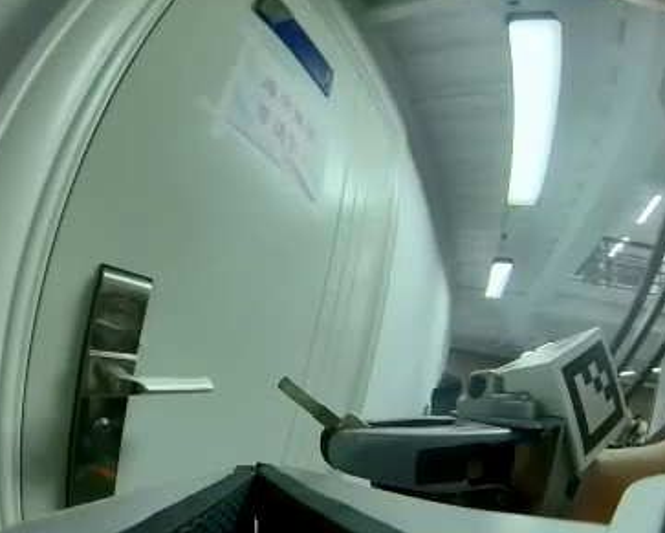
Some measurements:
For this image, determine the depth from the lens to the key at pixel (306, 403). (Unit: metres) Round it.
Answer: It's about 0.16 metres away.
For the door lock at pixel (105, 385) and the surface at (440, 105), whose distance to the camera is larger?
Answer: the surface at (440, 105)
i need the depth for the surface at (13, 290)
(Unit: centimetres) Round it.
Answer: The surface at (13, 290) sits about 15 centimetres away.
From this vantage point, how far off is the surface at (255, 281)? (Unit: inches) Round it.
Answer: It's about 19 inches away.
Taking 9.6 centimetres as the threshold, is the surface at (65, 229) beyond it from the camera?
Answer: yes
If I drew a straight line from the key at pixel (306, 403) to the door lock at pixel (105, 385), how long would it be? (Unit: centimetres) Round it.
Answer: Somewhere around 26 centimetres.
